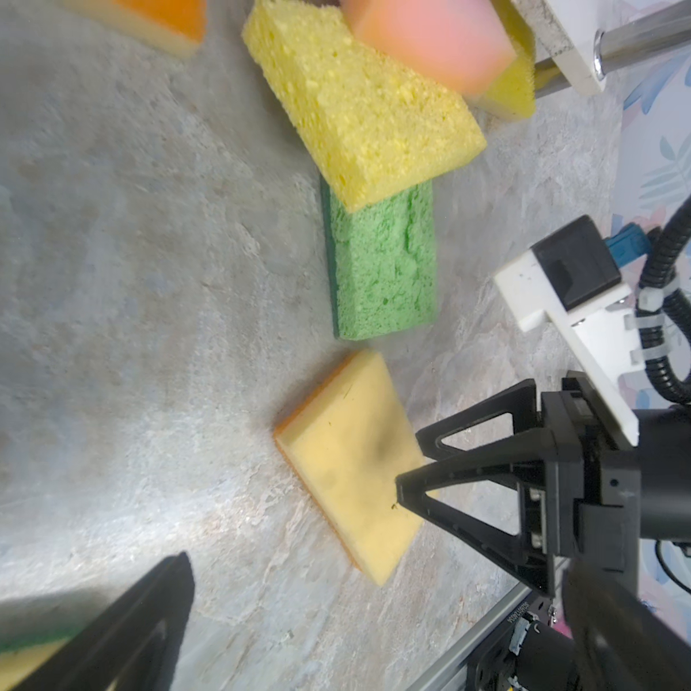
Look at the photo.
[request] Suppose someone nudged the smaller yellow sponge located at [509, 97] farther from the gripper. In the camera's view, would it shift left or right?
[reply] Right
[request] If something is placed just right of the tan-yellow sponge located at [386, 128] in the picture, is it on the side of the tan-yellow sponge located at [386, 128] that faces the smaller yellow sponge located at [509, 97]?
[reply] Yes
